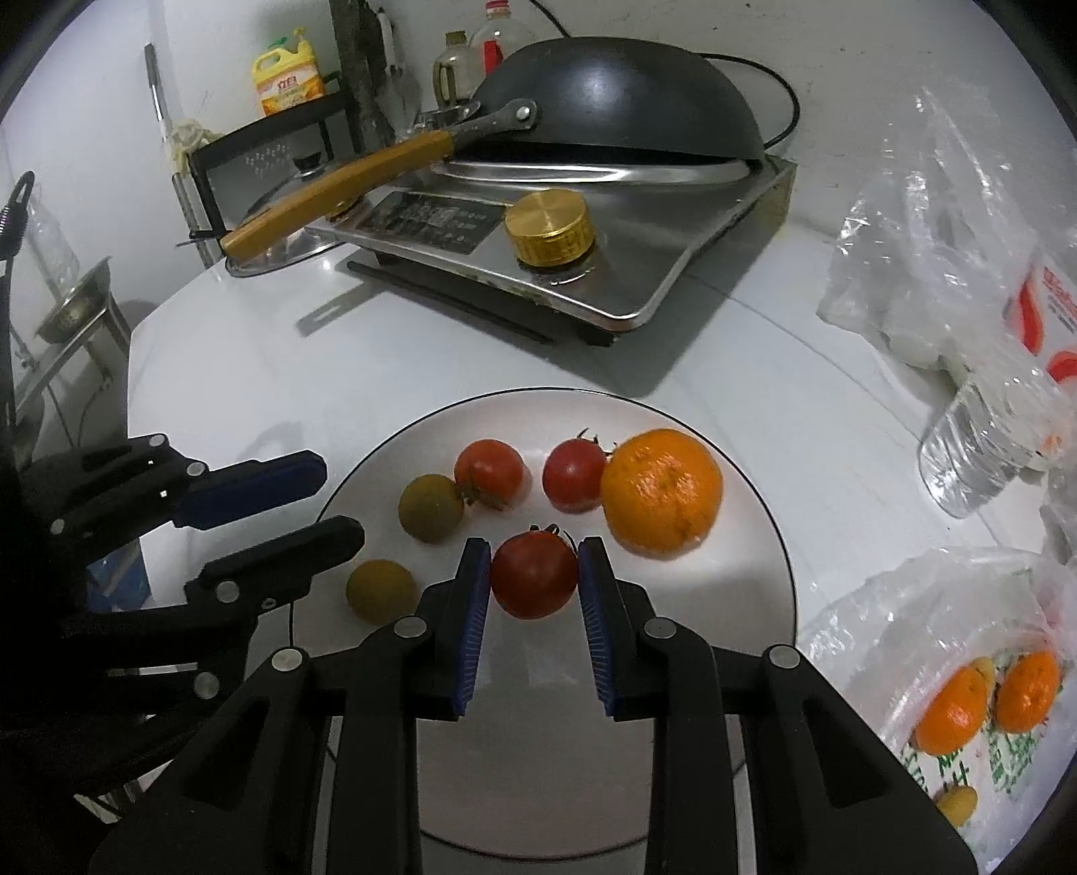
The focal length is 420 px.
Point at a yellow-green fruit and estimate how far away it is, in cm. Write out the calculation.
Location: (431, 507)
Edge pixels: (408, 484), (455, 532)
Apparent size = √((455 - 408)² + (532 - 484)²) = 67 px
Physical size ≈ 2.6 cm
Depth = focal length · physical size / apparent size = 420 · 2.6 / 67 = 16.3 cm
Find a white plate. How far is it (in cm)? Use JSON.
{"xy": [550, 752], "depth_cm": 11.1}
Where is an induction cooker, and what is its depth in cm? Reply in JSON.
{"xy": [627, 270], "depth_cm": 17.0}
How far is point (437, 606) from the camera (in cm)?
8.9
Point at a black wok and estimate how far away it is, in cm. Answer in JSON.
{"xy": [606, 101], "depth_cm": 22.7}
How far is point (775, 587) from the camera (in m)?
0.118
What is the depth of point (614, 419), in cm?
17.2
